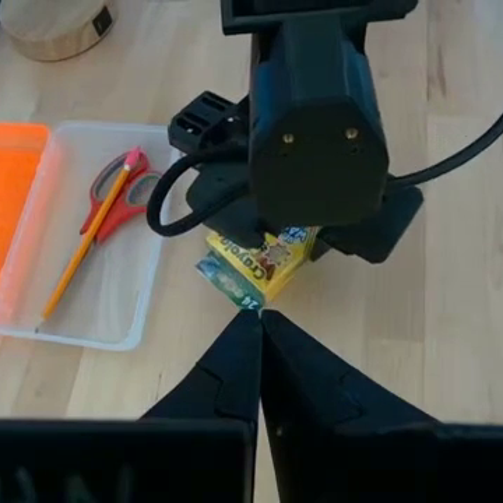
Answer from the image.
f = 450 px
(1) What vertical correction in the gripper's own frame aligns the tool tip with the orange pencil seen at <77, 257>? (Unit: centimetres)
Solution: Down 8.8 centimetres
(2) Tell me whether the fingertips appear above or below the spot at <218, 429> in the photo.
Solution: Above
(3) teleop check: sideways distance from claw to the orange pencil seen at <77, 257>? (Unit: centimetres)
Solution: Left 14.0 centimetres
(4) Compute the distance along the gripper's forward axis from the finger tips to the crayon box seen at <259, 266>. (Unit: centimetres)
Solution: 24.5 centimetres
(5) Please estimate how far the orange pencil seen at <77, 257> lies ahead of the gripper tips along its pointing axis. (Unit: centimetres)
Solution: 29.3 centimetres
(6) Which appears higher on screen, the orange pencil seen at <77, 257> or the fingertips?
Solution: The orange pencil seen at <77, 257>
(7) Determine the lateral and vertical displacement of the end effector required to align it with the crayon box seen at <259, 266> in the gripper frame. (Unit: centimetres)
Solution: Right 2.2 centimetres; down 7.7 centimetres
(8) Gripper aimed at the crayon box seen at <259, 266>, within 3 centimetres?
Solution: Nope
